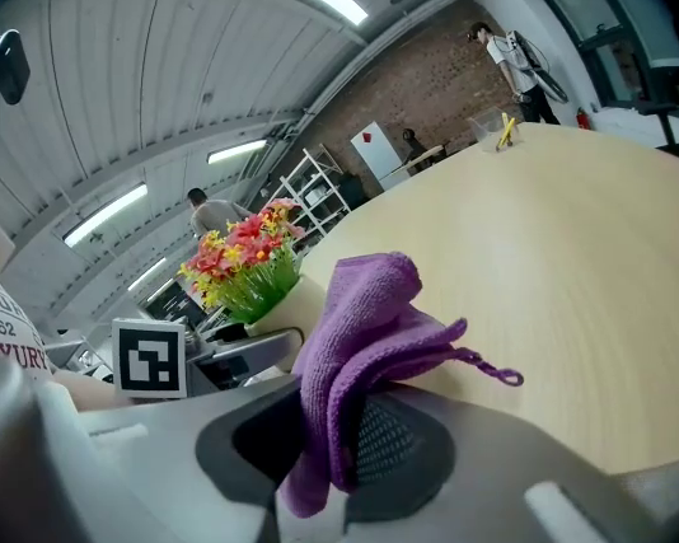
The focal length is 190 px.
When the spot at pixel [492, 235] and the cloth at pixel [365, 329] are compared by distance to the camera, the closer is the cloth at pixel [365, 329].
Seen from the camera, the spot at pixel [460, 277] lies at a depth of 0.2 meters.
The depth of the spot at pixel [216, 190] is 4.0 meters.
The spot at pixel [303, 192] sits 4.4 meters from the camera.
In this image, the depth of the spot at pixel [211, 127] is roughly 2.2 meters.
Straight-line distance, the spot at pixel [416, 122] to the cloth at pixel [365, 329]: 4.1 meters.
